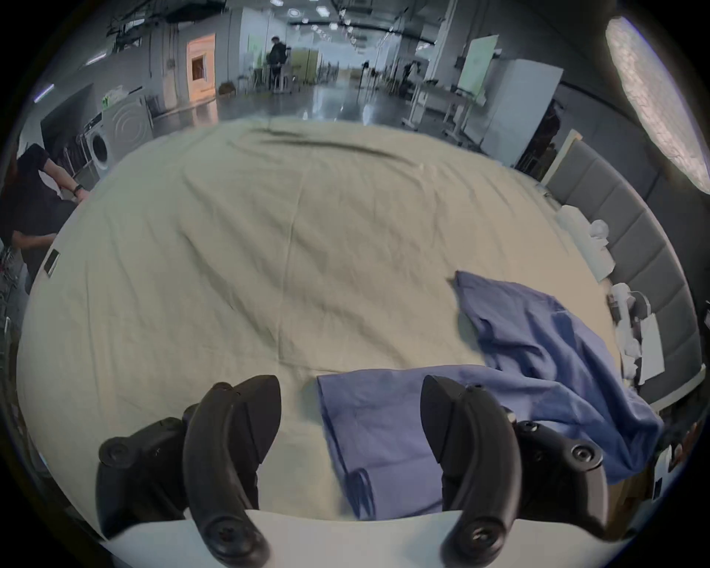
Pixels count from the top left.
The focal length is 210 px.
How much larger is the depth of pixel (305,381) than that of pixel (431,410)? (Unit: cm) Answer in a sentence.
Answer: How much farther pixel (305,381) is than pixel (431,410) from the camera: 6.4 cm.
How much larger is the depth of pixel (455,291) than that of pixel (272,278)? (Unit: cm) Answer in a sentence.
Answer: How much farther pixel (455,291) is than pixel (272,278) from the camera: 3.2 cm.
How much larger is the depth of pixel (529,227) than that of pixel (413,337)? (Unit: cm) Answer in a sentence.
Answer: How much farther pixel (529,227) is than pixel (413,337) from the camera: 18.5 cm.
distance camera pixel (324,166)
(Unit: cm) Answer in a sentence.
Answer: Along the camera's viewing axis, pixel (324,166) is 32.1 cm out.
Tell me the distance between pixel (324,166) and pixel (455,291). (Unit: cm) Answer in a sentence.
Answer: Pixel (455,291) lies at a distance from pixel (324,166) of about 28.6 cm.
